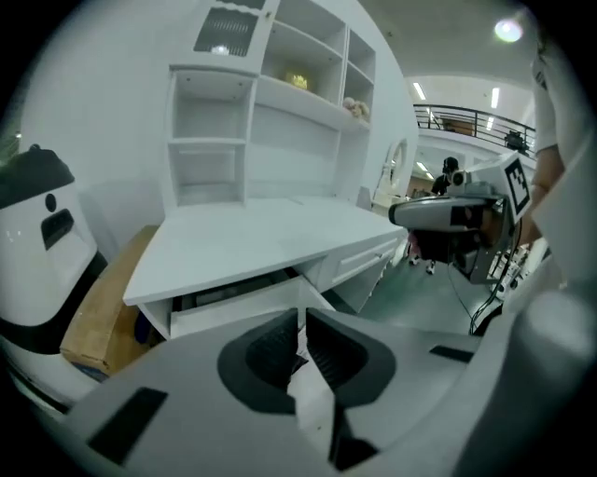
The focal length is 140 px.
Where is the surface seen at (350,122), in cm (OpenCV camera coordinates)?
(28.4, -65.8, 63.0)

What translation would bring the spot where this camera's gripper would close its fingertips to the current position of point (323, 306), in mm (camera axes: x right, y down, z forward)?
(48, 107, 201)

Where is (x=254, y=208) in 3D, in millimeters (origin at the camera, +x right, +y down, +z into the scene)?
(-182, -125, 543)

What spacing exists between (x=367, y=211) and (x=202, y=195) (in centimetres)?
87.9

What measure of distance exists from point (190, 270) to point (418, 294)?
78.53 inches

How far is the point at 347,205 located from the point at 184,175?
2.920 feet

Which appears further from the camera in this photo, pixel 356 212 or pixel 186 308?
pixel 356 212

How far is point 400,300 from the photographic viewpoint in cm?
122.0

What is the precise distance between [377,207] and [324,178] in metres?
0.723

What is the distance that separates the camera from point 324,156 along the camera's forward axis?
0.877 m

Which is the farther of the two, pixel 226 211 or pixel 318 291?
pixel 226 211

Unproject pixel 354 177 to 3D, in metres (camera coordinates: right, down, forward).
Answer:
(0.366, -0.411, 0.852)

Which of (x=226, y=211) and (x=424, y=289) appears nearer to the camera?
(x=226, y=211)

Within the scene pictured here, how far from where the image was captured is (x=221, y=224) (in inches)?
14.50

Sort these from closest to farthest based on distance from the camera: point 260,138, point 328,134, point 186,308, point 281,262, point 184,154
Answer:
point 281,262, point 186,308, point 184,154, point 260,138, point 328,134

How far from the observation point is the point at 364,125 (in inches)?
24.70

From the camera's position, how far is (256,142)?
2.022ft

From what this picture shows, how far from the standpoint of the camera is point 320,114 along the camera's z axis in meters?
0.596

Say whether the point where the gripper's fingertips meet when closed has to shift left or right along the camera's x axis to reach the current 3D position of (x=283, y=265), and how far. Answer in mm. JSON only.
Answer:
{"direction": "left", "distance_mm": 38}

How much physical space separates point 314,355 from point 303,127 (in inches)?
38.36

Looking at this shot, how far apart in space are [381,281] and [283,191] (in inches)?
57.36

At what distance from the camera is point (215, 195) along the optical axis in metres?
0.612

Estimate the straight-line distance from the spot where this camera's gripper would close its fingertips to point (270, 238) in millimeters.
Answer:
241

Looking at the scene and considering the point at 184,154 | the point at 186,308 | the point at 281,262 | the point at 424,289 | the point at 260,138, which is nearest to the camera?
the point at 281,262

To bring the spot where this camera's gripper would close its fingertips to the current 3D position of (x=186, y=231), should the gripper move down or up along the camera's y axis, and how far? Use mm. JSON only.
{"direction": "up", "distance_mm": 74}

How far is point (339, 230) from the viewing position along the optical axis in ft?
1.428

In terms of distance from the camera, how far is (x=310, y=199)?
821 millimetres
